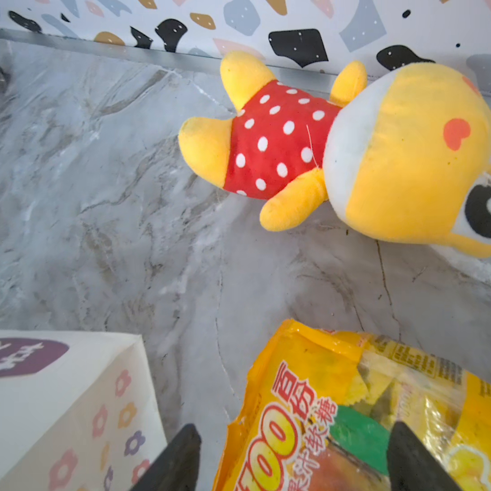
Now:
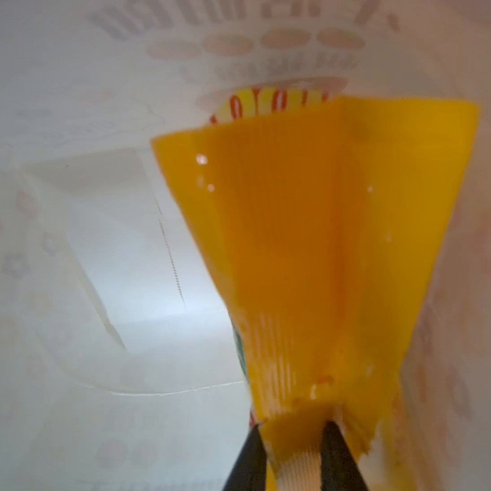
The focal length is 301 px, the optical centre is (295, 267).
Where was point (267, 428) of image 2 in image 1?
moved
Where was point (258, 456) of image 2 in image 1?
on the gripper
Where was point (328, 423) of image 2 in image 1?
moved
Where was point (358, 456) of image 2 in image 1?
moved
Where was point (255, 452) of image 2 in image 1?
on the gripper
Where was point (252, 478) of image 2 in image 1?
on the gripper
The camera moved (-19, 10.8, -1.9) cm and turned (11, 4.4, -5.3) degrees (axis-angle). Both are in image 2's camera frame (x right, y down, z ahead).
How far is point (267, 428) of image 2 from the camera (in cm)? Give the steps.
Match in image 1: it moved, so can't triangulate
Estimated depth ≈ 8.6 cm
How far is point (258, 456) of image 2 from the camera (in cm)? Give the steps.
Match in image 1: it moves with the camera, so can't triangulate
Estimated depth ≈ 7.8 cm
